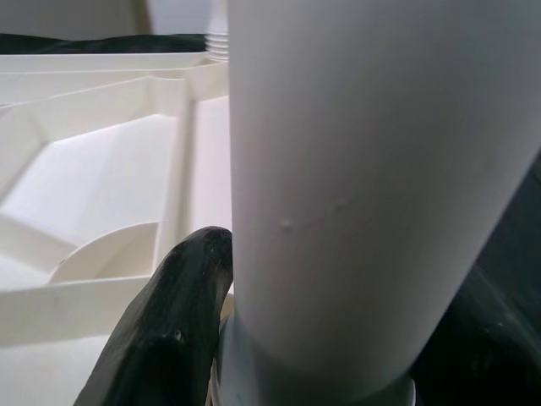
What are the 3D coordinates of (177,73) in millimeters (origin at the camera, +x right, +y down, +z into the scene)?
(-94, -127, 346)

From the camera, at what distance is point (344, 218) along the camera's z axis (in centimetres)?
5.3

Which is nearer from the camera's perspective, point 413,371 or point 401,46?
point 401,46

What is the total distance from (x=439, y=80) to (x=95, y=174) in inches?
9.86

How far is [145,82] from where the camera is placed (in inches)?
12.98

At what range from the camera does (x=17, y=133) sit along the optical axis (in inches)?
10.31

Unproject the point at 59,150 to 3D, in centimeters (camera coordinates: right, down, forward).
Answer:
(-16.7, -3.9, 27.0)

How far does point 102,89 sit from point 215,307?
0.300m

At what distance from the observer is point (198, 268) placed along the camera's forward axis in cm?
6.9

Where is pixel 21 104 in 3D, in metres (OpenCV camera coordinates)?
(-0.196, -0.075, 0.269)

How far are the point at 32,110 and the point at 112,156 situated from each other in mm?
76

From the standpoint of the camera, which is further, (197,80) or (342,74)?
(197,80)

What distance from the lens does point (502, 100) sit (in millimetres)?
44

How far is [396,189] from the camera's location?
0.050 meters

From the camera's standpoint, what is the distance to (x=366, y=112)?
45 millimetres

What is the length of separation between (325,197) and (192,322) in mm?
32

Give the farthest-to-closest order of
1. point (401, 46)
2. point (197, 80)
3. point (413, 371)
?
point (197, 80) → point (413, 371) → point (401, 46)

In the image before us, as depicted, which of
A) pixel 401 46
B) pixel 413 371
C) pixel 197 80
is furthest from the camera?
pixel 197 80

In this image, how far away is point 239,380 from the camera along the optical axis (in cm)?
6.6

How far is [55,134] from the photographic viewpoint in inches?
10.90

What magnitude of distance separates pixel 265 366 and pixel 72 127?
29.1 cm
